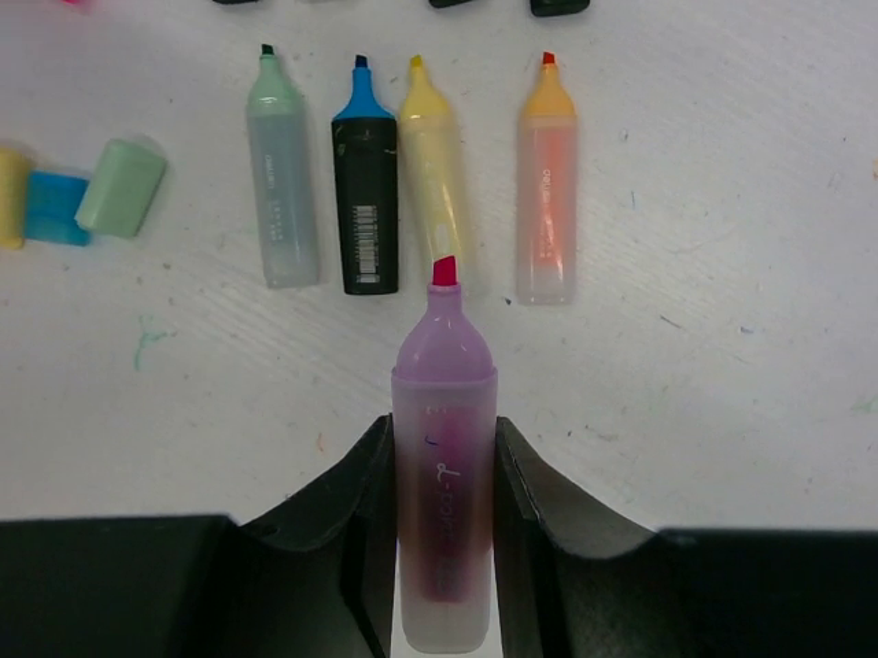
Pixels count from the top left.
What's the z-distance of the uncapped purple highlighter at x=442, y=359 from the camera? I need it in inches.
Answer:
4.4 in
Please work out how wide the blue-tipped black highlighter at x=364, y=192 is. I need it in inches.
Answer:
1.0 in
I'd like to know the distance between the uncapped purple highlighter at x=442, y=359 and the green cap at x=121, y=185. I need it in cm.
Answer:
19.4 cm
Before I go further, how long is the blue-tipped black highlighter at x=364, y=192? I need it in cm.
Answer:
9.9 cm
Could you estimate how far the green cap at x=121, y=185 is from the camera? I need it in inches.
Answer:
9.0 in
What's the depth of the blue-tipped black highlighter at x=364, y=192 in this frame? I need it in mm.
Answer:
224 mm
